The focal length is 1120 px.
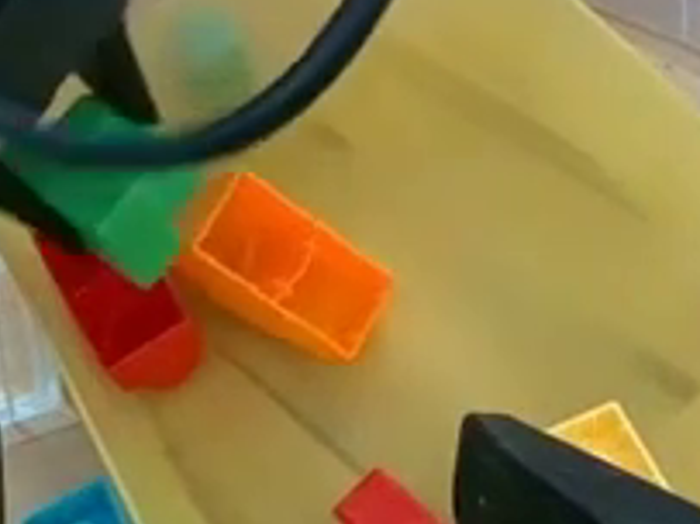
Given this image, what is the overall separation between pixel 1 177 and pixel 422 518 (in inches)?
5.94

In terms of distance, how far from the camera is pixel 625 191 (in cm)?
38.6

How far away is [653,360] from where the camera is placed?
1.172 ft

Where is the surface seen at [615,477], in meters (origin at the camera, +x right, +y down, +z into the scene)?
(0.021, 0.017, 0.096)

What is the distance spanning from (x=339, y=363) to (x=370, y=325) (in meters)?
0.02

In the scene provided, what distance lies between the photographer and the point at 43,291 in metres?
0.38

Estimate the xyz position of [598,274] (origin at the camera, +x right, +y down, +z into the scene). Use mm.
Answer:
(76, 4, 374)

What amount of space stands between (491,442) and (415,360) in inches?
10.52

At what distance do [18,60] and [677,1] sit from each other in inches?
9.60

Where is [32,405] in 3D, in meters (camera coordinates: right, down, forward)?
(-0.110, 0.050, 0.378)

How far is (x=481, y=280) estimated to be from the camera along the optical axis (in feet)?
1.25

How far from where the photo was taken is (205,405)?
374 mm

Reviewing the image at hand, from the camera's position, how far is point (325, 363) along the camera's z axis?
37.4 centimetres

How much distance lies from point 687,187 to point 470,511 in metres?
0.29

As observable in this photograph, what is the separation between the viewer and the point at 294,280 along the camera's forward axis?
35.5cm

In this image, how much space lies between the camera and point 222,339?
385 millimetres

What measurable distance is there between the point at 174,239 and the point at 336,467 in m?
0.09

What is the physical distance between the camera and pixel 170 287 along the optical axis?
1.178 feet

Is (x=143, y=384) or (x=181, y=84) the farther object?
(x=181, y=84)

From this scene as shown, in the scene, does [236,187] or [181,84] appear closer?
[236,187]
